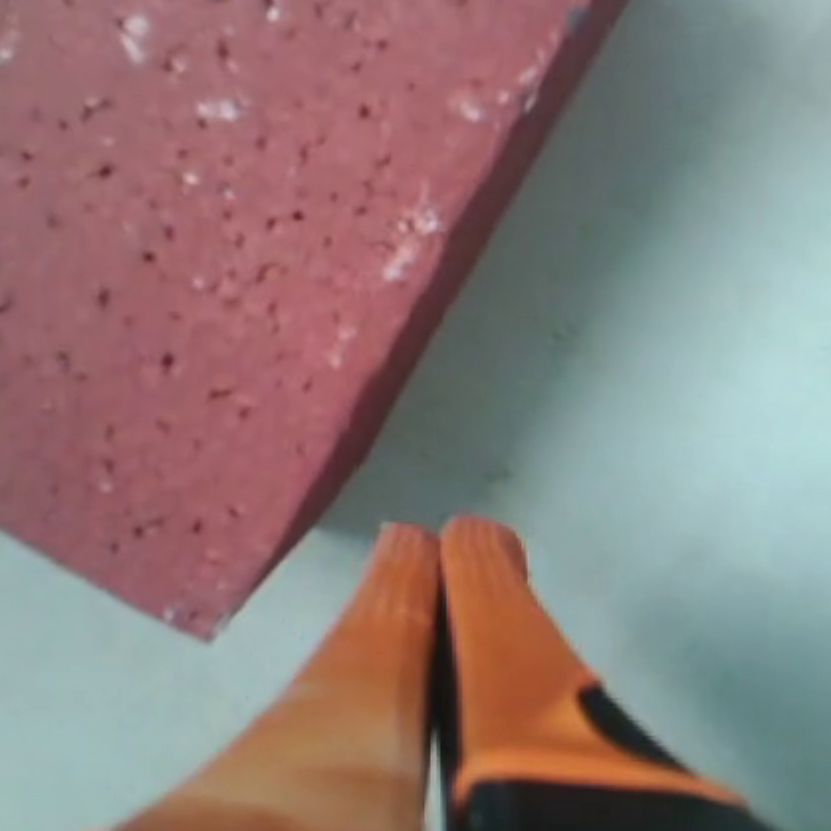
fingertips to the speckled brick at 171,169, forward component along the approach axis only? 1.7 centimetres.
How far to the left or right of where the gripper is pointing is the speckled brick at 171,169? Left 3.3 centimetres.
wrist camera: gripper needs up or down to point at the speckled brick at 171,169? Up.
